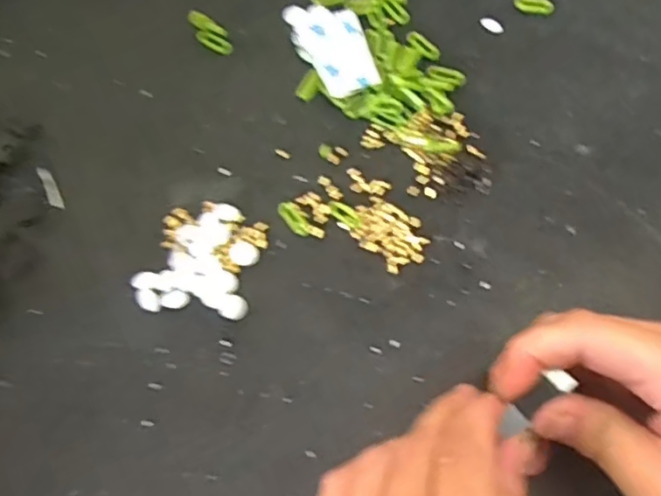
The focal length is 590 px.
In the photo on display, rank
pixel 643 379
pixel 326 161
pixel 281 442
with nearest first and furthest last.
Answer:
pixel 643 379
pixel 281 442
pixel 326 161

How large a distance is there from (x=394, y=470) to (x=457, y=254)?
121mm

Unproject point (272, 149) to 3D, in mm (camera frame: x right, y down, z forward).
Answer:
(-32, -55, 330)

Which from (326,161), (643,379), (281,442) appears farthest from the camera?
(326,161)

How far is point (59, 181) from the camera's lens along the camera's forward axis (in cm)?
33.3

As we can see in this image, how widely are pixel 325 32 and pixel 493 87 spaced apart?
102 millimetres

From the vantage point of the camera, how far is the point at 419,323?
0.993ft

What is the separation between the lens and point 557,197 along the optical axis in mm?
313

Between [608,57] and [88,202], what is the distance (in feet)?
0.99

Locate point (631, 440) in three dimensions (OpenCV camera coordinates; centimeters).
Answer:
(11.8, 7.5, 23.4)

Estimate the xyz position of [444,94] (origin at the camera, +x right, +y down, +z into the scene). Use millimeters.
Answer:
(64, -86, 327)

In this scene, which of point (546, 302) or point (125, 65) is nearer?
point (546, 302)

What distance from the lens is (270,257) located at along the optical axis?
1.033 ft

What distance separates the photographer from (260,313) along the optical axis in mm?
309

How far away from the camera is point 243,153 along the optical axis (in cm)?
33.1

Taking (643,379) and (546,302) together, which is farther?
(546,302)

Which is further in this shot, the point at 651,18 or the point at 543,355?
the point at 651,18

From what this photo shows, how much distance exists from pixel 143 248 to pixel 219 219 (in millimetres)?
43

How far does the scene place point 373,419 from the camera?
0.966 feet

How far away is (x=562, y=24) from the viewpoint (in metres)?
0.34

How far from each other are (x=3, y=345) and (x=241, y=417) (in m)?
0.13

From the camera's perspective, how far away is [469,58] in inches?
13.23

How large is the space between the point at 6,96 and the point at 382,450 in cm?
29.0
